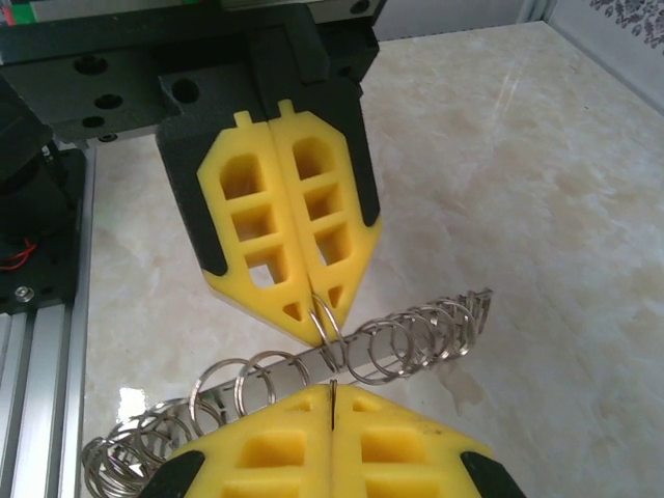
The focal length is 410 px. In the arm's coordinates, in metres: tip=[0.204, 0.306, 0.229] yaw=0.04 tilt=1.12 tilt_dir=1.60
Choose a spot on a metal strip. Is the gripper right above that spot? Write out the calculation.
Metal strip: at (359, 346)
Spot straight below the gripper: below the picture
Offset right in the picture ≈ 0.009 m
Offset up in the picture ≈ 0.027 m
Picture right, in the arm's axes = (cos(yaw), sin(yaw)) = (cos(0.04), sin(0.04)) = (0.999, 0.040)
Picture up, in the arm's axes = (-sin(yaw), cos(yaw)) = (-0.040, 0.999)
Move = offset right × picture right + offset up × picture up = 0.009 × (0.999, 0.040) + 0.027 × (-0.040, 0.999) = (0.008, 0.027) m
New position = tip + move = (0.204, 0.306) + (0.008, 0.027) = (0.212, 0.333) m
Length of the move = √(0.008² + 0.027²) = 0.028 m
Lined up (within 0.02 m)? 0.028 ≥ 0.02, so no
